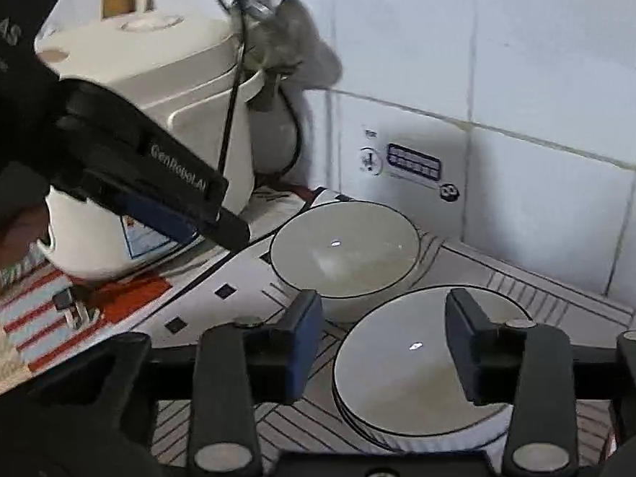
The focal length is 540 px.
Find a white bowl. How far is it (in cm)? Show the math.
Position in the image: (338, 250)
Opposite edges: (270, 250), (419, 250)
Apparent size = 419 - 270 = 149 px
Physical size ~ 12.0 cm
Distance from the camera = focal length * physical size / apparent size = 540 * 12.0 / 149 = 43.5 cm
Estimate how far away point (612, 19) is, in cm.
35.3
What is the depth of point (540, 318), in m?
0.415
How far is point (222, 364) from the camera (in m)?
0.078
